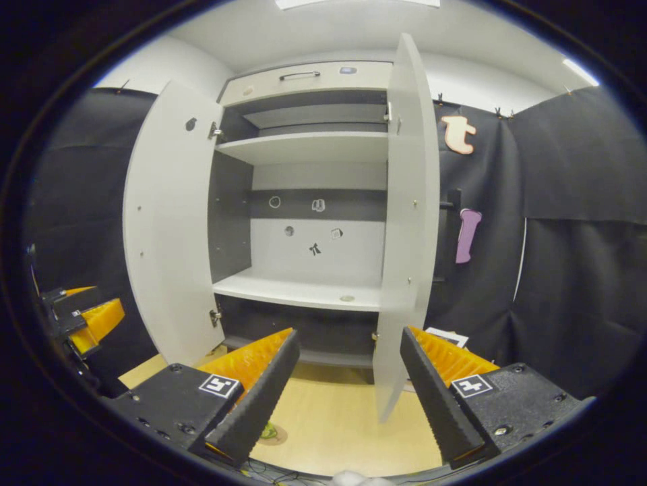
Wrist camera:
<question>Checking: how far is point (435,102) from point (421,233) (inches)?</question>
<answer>Roughly 46.7 in</answer>
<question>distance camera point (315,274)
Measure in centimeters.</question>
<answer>Roughly 74.4 cm</answer>
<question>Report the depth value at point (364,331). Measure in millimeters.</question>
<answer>Roughly 707 mm</answer>
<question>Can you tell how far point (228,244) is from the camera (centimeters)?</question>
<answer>Roughly 64.0 cm</answer>
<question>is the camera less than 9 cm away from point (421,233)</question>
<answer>No</answer>
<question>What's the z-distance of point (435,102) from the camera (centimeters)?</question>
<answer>Roughly 82.9 cm</answer>
